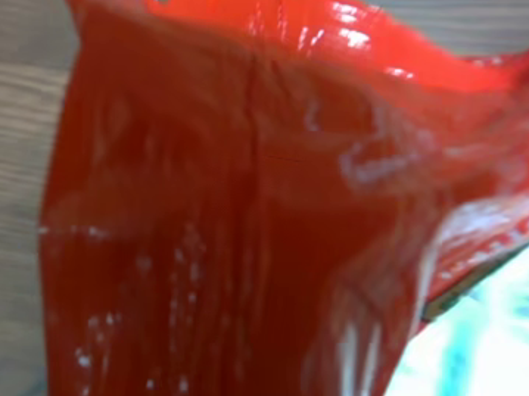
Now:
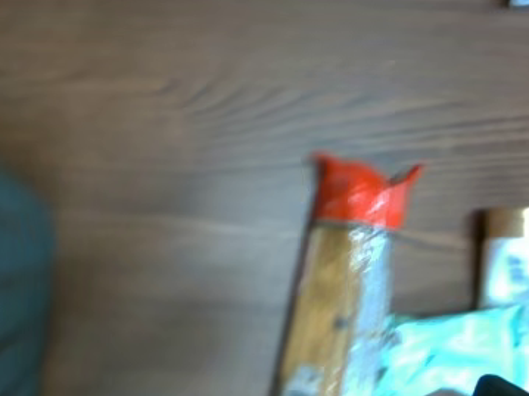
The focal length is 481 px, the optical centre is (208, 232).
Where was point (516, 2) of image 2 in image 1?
out of view
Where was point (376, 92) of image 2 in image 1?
out of view
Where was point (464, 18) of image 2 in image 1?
out of view
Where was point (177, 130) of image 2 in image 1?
out of view
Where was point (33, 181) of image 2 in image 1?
out of view
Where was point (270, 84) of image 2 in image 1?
out of view
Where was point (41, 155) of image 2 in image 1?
out of view
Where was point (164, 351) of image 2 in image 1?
[31, 292]
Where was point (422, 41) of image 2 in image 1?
out of view
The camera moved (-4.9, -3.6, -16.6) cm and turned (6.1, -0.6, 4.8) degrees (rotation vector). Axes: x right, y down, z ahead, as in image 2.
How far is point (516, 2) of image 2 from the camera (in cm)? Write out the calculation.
Same point in image 1: out of view, so can't triangulate
Depth ≈ 42.5 cm
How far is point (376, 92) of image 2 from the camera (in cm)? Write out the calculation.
Same point in image 1: out of view, so can't triangulate
Depth ≈ 42.9 cm
